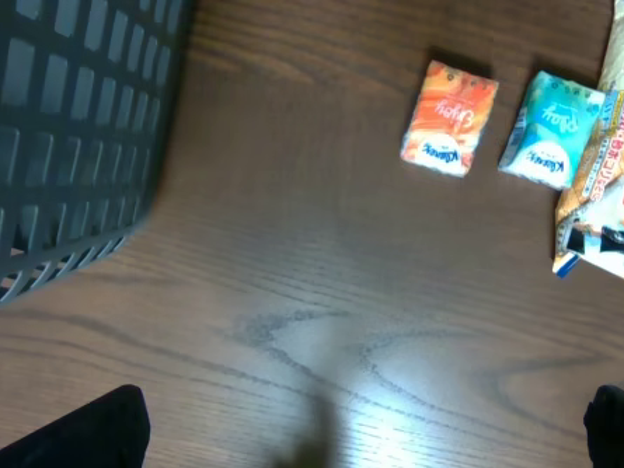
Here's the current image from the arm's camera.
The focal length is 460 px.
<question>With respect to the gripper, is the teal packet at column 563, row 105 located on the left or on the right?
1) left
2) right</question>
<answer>2)</answer>
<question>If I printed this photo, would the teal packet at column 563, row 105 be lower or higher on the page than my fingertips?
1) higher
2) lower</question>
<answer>1)</answer>
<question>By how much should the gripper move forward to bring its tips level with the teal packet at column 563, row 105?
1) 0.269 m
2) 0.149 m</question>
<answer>1)</answer>
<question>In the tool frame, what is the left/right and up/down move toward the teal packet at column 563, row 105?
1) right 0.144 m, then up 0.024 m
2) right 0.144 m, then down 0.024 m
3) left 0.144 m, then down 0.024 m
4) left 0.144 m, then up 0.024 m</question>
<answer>1)</answer>
